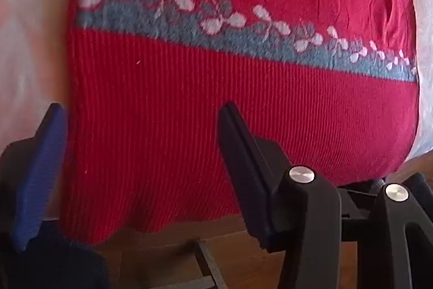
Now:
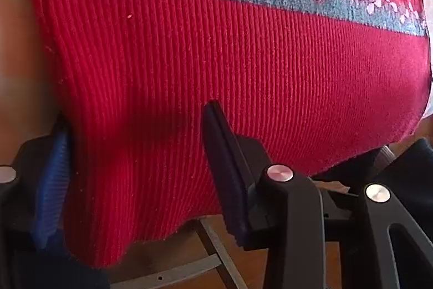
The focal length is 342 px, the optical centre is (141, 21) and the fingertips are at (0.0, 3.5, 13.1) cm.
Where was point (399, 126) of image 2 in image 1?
[379, 164]
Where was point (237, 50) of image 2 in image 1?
[220, 92]
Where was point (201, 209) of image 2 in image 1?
[188, 214]
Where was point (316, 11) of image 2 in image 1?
[297, 61]
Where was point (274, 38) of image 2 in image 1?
[254, 83]
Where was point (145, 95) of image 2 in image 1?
[146, 121]
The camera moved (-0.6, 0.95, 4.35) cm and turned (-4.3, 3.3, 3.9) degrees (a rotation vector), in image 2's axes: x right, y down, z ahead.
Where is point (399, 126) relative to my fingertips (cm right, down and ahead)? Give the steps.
Same point in image 1: (379, 164)
Lens distortion: significant, but it mostly cancels in the depth
Without the rotation = (379, 164) rotated by (4.3, -3.3, -3.9) degrees = (353, 115)
Shift in x = 353 - 399 = -46 px
Pixels from centre = 353 - 141 = 212 px
Depth = (focal length * move right - pixels from centre * move ahead) / shift = (342 * (-0.6) - 212 * 4.35) / (-46) = (-205.2 - 922.2) / (-46) = -1127.4 / (-46) = 24.5 cm
Right of the camera: about 24.6 cm
Down from the camera: about 10.1 cm
Offset = (right, down, depth) - fingertips = (24.6, 10.1, 24.5) - (0.0, 3.5, 13.1) = (24.6, 6.6, 11.4) cm
Is that point where the fingertips would close? no
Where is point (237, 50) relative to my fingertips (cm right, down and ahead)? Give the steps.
Same point in image 1: (220, 92)
Lens distortion: small
Without the rotation = (220, 92) rotated by (4.3, -3.3, -3.9) degrees = (202, 60)
Shift in x = 202 - 237 = -35 px
Pixels from centre = 202 - 141 = 61 px
Depth = (focal length * move right - pixels from centre * move ahead) / shift = (342 * (-0.6) - 61 * 4.35) / (-35) = (-205.2 - 265.35) / (-35) = -470.55 / (-35) = 13.4 cm
Right of the camera: about 3.9 cm
Down from the camera: about 1.2 cm
Offset = (right, down, depth) - fingertips = (3.9, 1.2, 13.4) - (0.0, 3.5, 13.1) = (3.9, -2.3, 0.3) cm
Is that point where the fingertips would close? no
